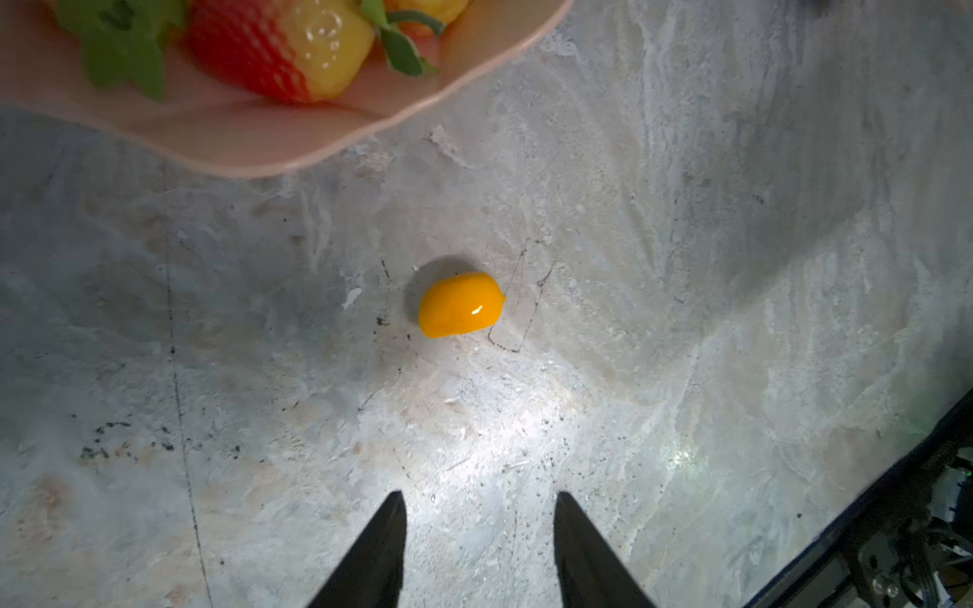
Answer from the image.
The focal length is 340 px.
How long is the longer yellow fruit near (464, 300) please?
1. 11 centimetres
2. 4 centimetres
3. 7 centimetres
4. 2 centimetres
2.
Give the depth of the longer yellow fruit near (464, 300) relative to the camera.
1. 15 centimetres
2. 9 centimetres
1.
